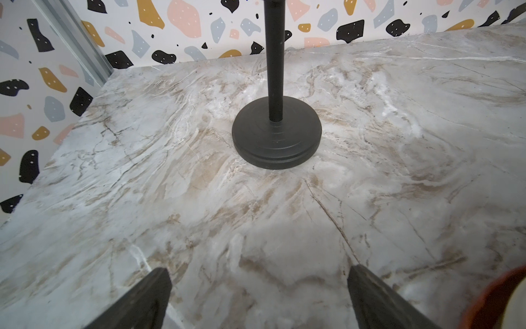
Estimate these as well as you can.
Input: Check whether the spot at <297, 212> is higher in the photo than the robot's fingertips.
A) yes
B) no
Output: A)
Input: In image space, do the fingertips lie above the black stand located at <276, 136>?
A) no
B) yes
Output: A)
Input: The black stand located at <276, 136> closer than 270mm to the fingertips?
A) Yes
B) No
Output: A)
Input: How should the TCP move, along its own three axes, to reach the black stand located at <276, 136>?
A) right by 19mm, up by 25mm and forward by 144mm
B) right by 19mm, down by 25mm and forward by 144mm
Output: A)
